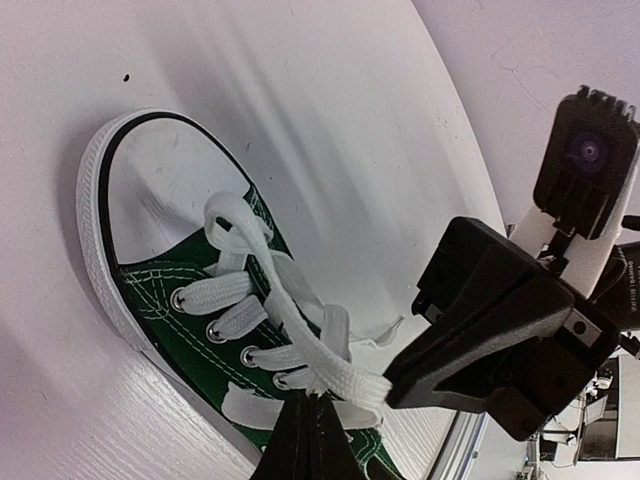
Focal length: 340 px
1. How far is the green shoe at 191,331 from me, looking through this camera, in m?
Roughly 0.116 m from the viewpoint.
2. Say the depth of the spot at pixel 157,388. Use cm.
I'd say 13.7 cm.
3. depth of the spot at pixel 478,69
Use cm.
50.4 cm or so.
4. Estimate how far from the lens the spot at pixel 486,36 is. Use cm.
Depth: 46.4 cm.
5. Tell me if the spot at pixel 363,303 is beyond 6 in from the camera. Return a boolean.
true
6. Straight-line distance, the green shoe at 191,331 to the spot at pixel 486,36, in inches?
24.3 in
